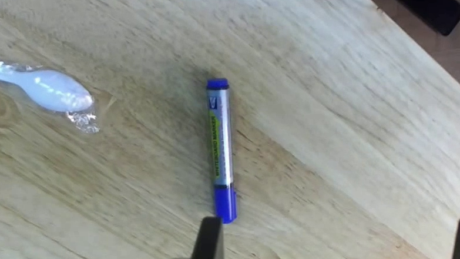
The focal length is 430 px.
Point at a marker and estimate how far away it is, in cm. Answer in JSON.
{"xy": [218, 88], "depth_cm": 34.8}
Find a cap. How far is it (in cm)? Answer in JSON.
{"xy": [225, 201], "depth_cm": 38.4}
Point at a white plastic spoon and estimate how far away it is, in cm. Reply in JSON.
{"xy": [59, 93], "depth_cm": 34.5}
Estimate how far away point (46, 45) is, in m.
0.342
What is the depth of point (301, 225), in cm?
41.6
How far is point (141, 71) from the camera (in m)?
0.354
